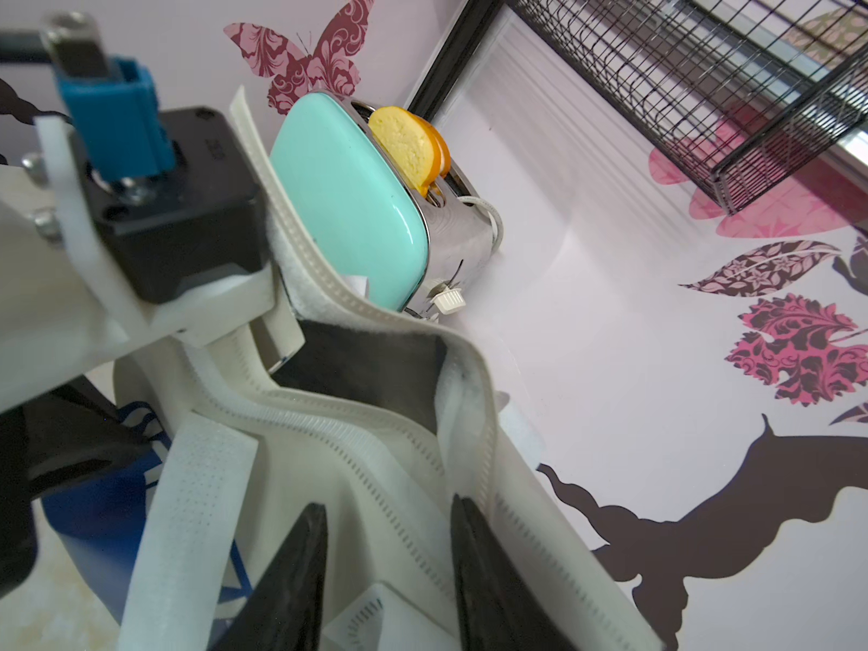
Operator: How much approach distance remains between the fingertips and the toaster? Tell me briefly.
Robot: Estimated 27.2cm.
